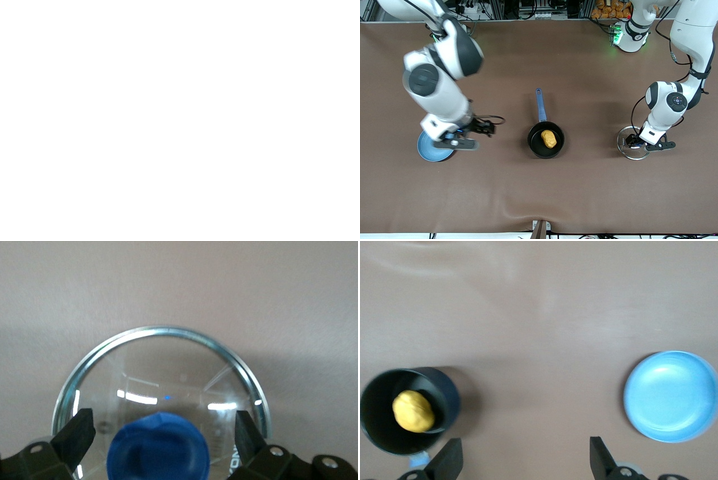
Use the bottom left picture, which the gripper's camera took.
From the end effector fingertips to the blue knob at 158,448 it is 1.8 centimeters.
